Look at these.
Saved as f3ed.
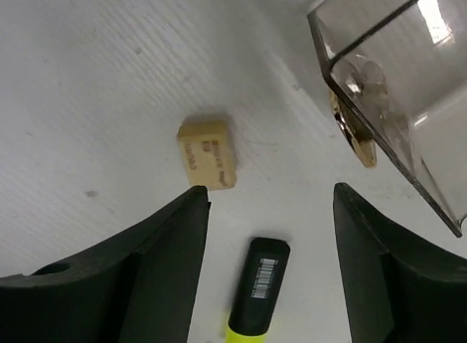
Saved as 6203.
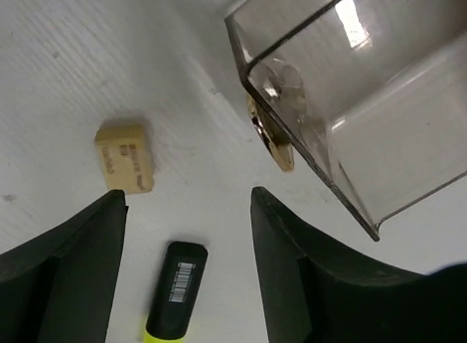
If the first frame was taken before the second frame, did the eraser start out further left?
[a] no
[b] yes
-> [a] no
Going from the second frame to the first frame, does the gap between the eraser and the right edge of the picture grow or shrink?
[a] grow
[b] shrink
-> [b] shrink
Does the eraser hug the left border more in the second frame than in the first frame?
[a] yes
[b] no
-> [a] yes
